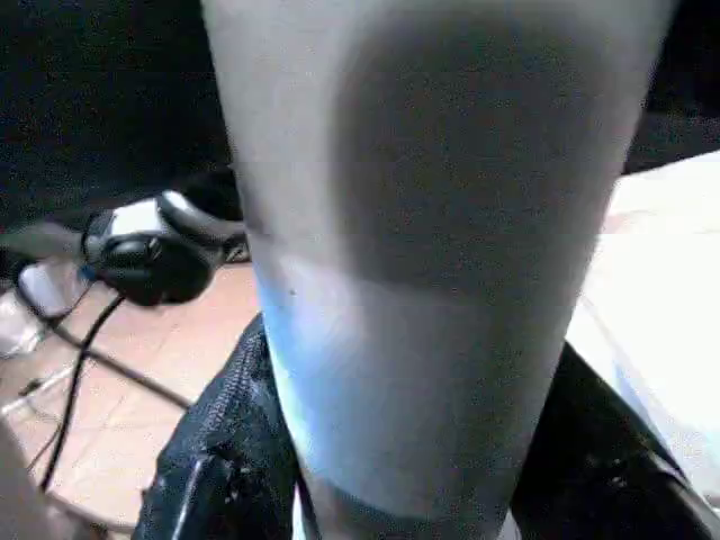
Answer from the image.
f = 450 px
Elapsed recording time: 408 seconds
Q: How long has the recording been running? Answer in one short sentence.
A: The recording has been running for 408 seconds.
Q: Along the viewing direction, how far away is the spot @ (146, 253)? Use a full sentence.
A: From the viewpoint of this photo, the spot @ (146, 253) is 25.8 cm away.
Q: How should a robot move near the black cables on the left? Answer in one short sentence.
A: Move slowly and keep clear of the cables so they don't snag.
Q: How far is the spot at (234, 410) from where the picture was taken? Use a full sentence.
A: The picture puts the spot at (234, 410) at a depth of 6.9 cm.
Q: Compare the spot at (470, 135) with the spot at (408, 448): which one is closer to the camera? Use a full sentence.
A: Of the spot at (470, 135) and the spot at (408, 448), the shallower in depth is the spot at (470, 135).
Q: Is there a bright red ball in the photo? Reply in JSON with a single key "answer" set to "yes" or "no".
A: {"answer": "no"}
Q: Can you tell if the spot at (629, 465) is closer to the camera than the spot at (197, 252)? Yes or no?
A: yes
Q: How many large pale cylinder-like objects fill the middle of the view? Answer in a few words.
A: Just one
